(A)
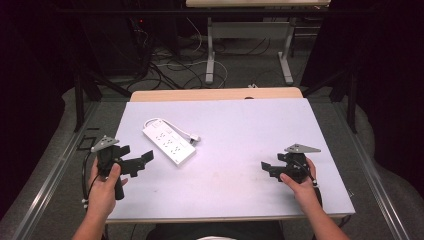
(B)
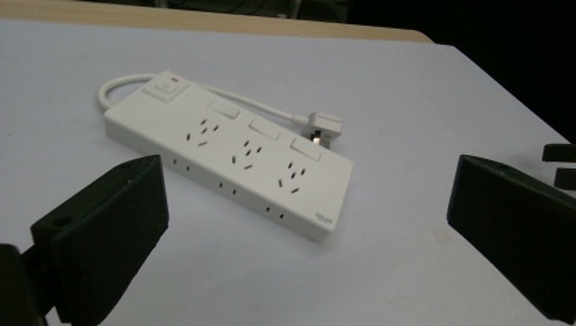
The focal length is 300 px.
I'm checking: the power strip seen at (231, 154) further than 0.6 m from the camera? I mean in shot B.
Nope

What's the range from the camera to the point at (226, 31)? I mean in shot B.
0.458 m from the camera.

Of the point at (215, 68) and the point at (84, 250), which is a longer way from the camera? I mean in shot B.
The point at (215, 68) is the farther one.

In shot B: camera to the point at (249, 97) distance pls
Its depth is about 0.344 m.

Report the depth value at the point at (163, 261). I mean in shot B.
Its depth is about 0.206 m.

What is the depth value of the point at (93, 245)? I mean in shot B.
Looks like 0.060 m.

